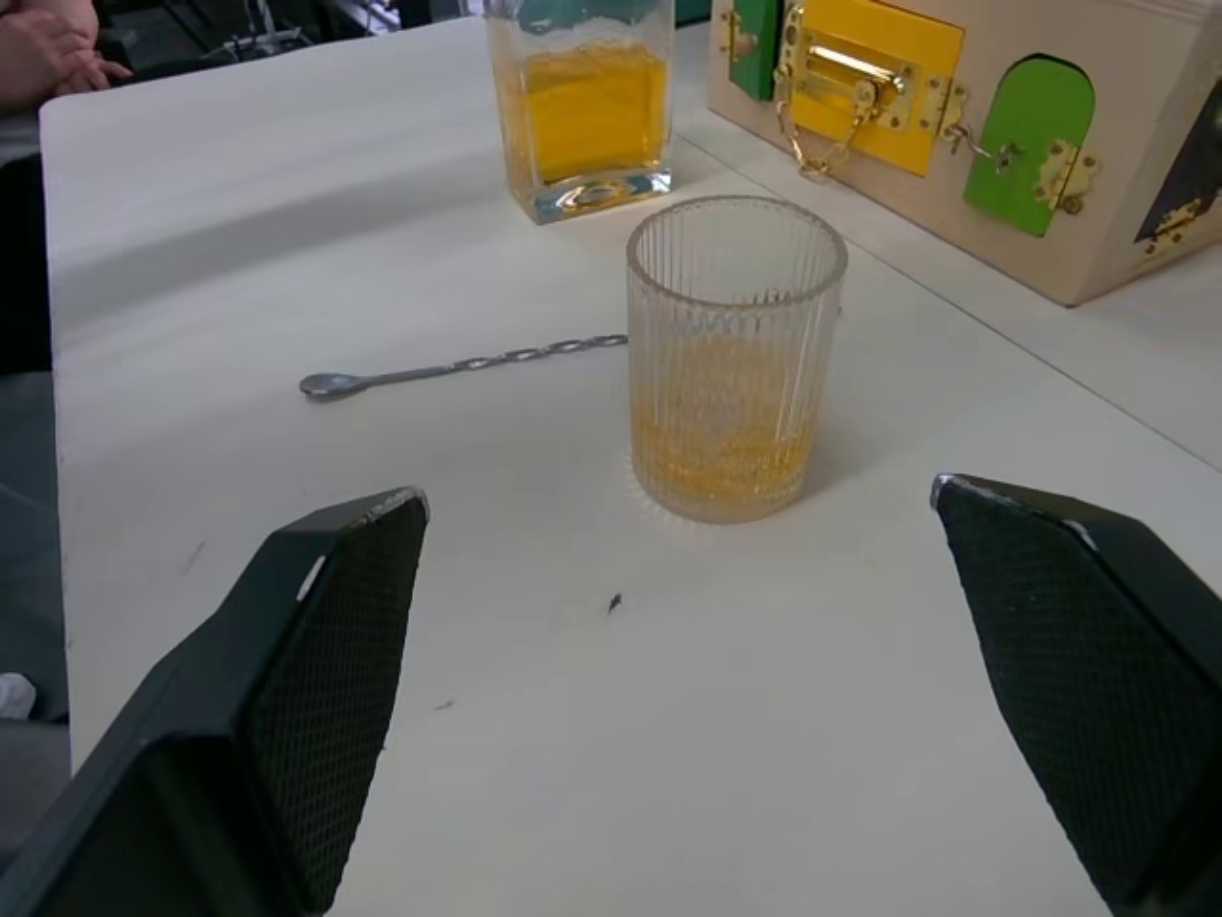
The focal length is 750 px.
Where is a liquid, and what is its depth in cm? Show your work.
Pixel: (583, 109)
Opposite edges: (500, 116), (665, 94)
Size in pixels = √((665 - 500)² + (116 - 94)²) = 166 px
True size ≈ 9.1 cm
Depth = focal length × true size / size in pixels = 750 × 9.1 / 166 = 41.1 cm
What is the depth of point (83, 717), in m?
0.220
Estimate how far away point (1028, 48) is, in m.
0.329
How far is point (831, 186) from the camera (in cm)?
45.1
